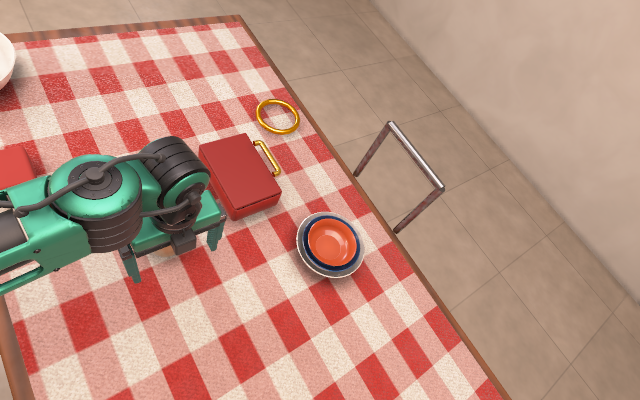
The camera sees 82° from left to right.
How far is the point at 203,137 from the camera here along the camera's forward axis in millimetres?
980

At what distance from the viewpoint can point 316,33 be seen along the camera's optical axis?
8.896 feet

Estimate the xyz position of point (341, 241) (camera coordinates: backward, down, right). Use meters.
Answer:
(-0.918, 0.103, 0.053)

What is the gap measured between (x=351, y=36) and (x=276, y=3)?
0.608m

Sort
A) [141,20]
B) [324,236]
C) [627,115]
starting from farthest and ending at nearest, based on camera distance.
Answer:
[141,20]
[627,115]
[324,236]

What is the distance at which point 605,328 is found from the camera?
2.114m

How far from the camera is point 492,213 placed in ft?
7.583

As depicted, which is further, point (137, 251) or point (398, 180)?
point (398, 180)

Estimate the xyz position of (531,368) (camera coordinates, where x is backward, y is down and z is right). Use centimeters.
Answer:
(-183.1, 83.6, 104.9)

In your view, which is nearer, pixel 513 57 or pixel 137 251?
pixel 137 251

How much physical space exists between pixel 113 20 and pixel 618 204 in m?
3.177

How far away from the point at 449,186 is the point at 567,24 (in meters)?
1.116

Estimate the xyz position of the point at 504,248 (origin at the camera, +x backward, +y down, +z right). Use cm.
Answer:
(-219.0, 28.8, 109.4)

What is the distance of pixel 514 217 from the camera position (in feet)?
7.726

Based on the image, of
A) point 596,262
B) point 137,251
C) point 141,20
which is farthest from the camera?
point 596,262

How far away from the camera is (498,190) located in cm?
244.1

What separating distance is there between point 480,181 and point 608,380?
126.3 centimetres

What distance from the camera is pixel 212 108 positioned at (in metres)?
1.039

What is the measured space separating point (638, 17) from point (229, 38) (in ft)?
6.717

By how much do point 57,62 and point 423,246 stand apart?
68.58 inches

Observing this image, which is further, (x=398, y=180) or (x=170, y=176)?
(x=398, y=180)

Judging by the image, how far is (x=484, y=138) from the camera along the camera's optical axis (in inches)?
105.80

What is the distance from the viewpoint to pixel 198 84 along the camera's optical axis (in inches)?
42.08
